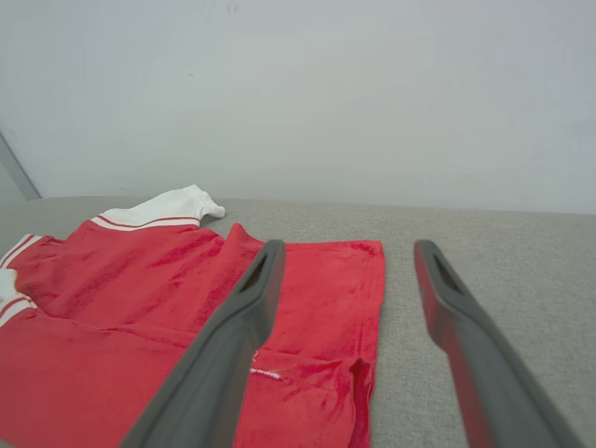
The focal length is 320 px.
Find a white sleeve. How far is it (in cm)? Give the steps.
Pixel: (179, 208)
Edges: (106, 227), (213, 200)
Span in pixels = sqrt((213 - 106)^2 + (227 - 200)^2) = 110 px
Actual span: about 13.5 cm
Depth = focal length * actual span / span in pixels = 320 * 13.5 / 110 = 39.3 cm
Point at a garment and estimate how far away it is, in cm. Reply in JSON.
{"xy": [62, 329], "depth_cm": 26.2}
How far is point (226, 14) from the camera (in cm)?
49.6
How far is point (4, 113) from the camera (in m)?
0.692
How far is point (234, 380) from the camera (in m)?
0.067
